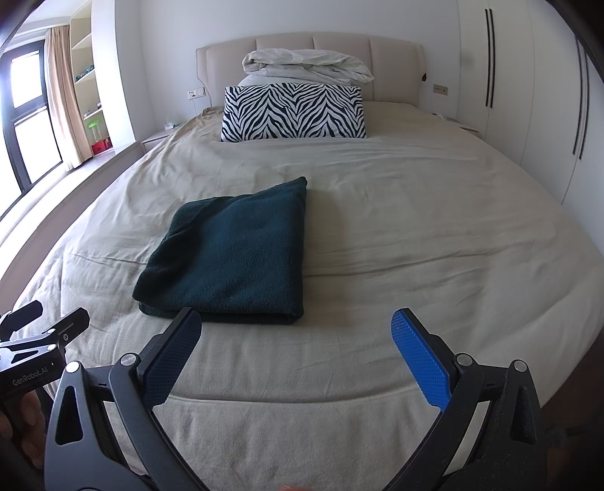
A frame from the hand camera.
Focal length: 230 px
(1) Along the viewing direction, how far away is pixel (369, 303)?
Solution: Around 29 centimetres
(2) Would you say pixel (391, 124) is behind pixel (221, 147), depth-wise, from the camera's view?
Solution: Yes
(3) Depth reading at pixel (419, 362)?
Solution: Around 8 centimetres
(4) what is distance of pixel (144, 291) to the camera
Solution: Around 27 centimetres
